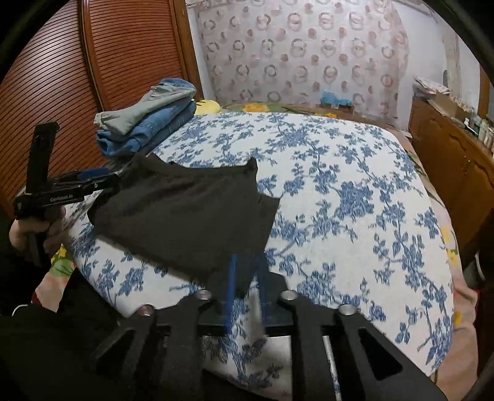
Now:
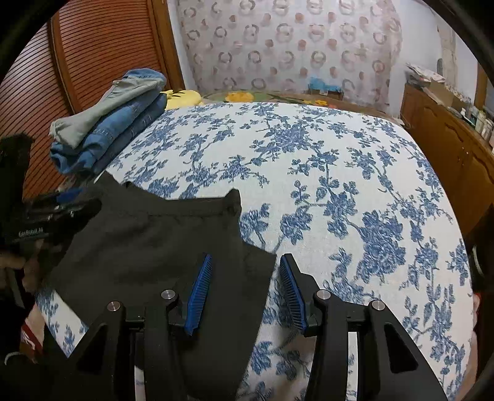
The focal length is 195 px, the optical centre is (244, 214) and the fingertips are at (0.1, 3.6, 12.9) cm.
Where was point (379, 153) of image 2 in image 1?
[363, 149]
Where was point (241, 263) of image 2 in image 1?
[256, 203]
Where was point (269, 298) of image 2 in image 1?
[275, 223]
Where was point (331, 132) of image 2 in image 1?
[326, 134]
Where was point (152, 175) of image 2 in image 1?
[191, 159]
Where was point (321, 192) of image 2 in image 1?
[312, 169]
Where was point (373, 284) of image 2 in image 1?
[347, 221]
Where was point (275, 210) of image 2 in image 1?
[280, 178]
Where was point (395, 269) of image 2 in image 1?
[364, 215]
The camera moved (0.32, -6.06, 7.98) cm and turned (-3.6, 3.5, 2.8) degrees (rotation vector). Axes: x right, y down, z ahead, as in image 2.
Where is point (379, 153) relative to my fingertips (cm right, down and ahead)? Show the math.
Match in image 1: (363, 149)
Lens distortion: too large to triangulate
Depth by eye ~ 20.5 cm
Right of the camera ~ 18.2 cm
Down from the camera ~ -8.3 cm
From the fingertips = (right, down, depth) - fingertips = (18.2, -8.3, 20.5) - (0.1, 3.6, 12.9) = (18.1, -11.9, 7.6) cm
Would the fingertips close on that exact spot? no
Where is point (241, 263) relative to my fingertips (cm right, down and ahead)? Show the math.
Match in image 1: (256, 203)
Lens distortion: small
Corrected for the turn = (256, 203) rotated by (3.6, -3.5, -2.8) degrees = (243, 190)
Shift in y = 190 - 263 = -73 px
Pixels from centre = 190 - 214 = -24 px
Depth = (focal length * move down - pixels from centre * move ahead) / shift = (195 * (-6.06) - (-24) * 7.98) / (-73) = (-1181.7 - (-191.52)) / (-73) = -990.18 / (-73) = 13.6 cm
Right of the camera = (x - centre x) * depth / focal length = (241 - 244) * 13.6 / 195 = -0.2 cm
Down from the camera = (y - centre y) * depth / focal length = (263 - 214) * 13.6 / 195 = 3.4 cm
From the fingertips = (right, down, depth) - fingertips = (-0.2, 3.4, 13.6) - (0.1, 3.6, 12.9) = (-0.3, -0.2, 0.7) cm
Would the fingertips close on that exact spot? maybe
